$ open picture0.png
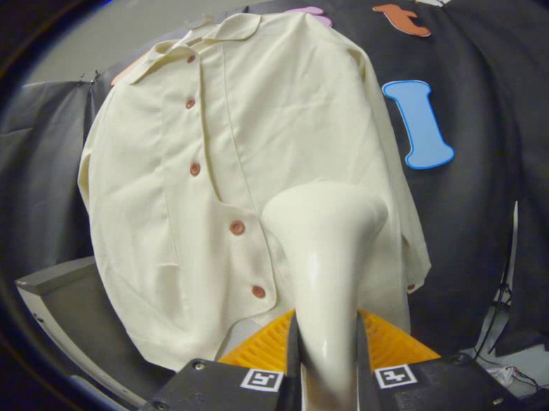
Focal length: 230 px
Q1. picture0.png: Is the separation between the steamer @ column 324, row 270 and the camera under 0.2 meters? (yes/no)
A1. Yes.

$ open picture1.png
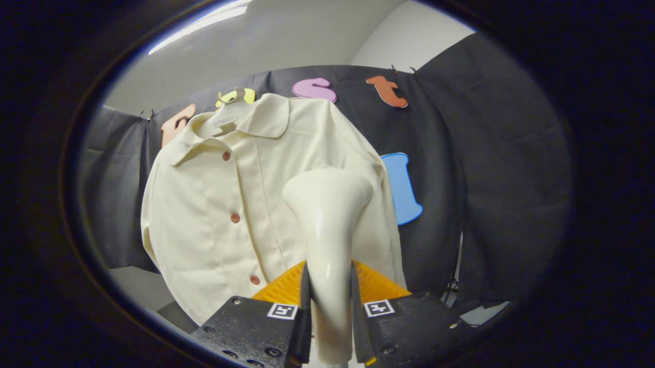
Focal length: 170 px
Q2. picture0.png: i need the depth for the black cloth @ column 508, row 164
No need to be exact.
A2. 0.42 meters.

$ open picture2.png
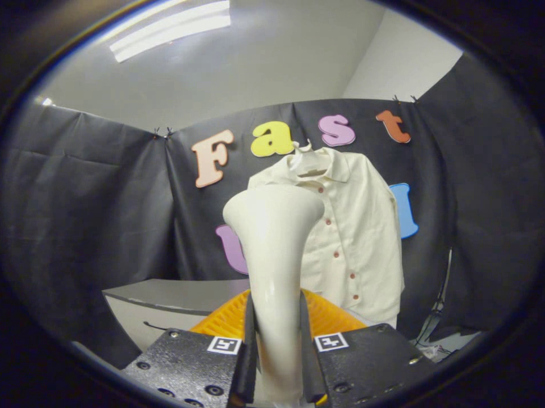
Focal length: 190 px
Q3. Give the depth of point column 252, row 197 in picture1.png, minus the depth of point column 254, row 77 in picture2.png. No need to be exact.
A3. -1.41 meters.

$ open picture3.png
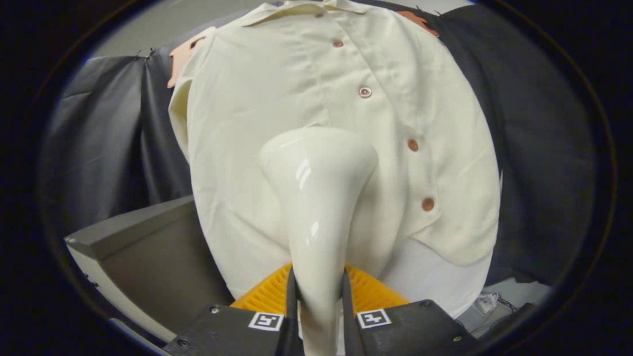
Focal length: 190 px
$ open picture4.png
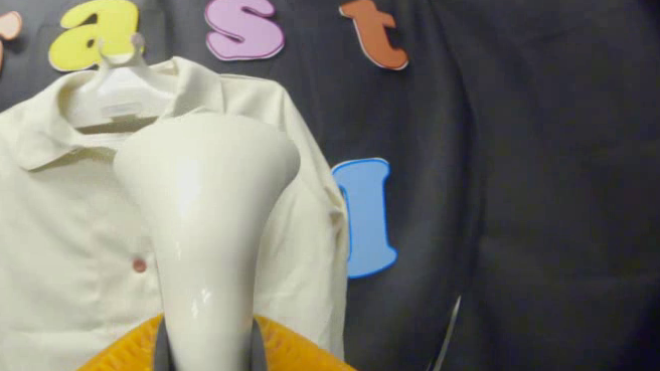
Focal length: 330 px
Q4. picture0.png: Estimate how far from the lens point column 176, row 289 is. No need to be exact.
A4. 0.23 meters.

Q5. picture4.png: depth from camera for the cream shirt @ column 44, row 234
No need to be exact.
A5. 0.21 meters.

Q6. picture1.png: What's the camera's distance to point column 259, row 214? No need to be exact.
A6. 0.19 meters.

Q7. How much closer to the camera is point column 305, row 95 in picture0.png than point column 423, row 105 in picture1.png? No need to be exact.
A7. 0.43 meters.

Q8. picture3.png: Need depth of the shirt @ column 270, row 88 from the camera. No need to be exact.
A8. 0.18 meters.

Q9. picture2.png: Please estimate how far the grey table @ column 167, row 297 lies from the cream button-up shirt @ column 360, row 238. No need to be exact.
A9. 0.56 meters.

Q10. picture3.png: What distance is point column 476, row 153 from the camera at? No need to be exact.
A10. 0.18 meters.

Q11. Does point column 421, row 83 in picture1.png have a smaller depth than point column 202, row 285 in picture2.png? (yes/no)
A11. No.

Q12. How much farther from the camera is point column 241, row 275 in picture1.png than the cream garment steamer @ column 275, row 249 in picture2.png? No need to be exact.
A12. 0.03 meters.

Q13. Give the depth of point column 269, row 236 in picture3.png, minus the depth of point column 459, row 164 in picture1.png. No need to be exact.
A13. -0.45 meters.

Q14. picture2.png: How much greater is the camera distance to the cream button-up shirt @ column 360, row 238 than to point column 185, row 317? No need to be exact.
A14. 0.12 meters.

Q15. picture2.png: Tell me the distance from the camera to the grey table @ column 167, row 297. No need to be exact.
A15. 0.40 meters.

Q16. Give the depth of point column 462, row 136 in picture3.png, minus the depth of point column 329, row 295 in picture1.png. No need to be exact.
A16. 0.08 meters.

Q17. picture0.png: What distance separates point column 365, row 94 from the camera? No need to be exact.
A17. 0.21 meters.

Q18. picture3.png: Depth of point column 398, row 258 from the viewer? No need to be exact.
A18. 0.17 meters.

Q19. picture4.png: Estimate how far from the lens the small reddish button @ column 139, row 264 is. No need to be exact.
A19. 0.25 meters.

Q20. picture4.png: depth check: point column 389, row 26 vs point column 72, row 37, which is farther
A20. Point column 389, row 26.

